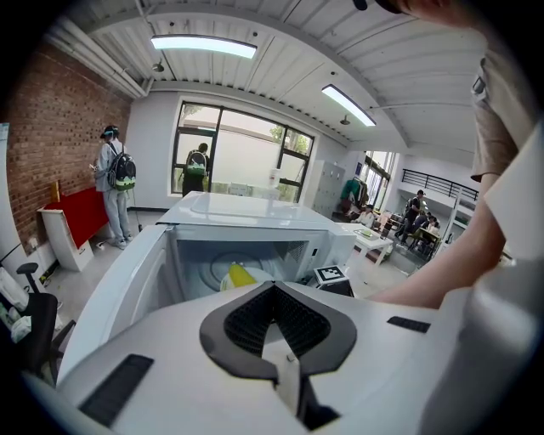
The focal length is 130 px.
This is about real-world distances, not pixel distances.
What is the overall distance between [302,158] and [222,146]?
7.372 feet

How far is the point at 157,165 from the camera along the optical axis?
214.2cm

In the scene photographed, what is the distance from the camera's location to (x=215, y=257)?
437 millimetres

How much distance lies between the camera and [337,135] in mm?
3193

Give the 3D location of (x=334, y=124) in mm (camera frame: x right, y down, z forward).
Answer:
(1661, -2523, 2769)

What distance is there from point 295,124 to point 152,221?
13.296 feet

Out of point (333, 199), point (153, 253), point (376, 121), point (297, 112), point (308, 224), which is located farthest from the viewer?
point (333, 199)

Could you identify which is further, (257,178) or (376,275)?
(257,178)

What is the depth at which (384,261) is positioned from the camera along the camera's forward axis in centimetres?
238.8

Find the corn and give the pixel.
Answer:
[240,277]

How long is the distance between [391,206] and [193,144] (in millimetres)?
8307

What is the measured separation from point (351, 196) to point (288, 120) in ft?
10.20

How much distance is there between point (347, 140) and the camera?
336.7 centimetres

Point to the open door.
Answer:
(110, 290)

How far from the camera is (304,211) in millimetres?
470

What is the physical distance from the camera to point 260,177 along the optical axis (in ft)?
11.02

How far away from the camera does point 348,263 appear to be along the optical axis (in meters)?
2.23

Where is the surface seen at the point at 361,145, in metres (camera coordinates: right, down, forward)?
(2.675, -2.197, 3.076)

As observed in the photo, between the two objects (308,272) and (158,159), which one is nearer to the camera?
(308,272)
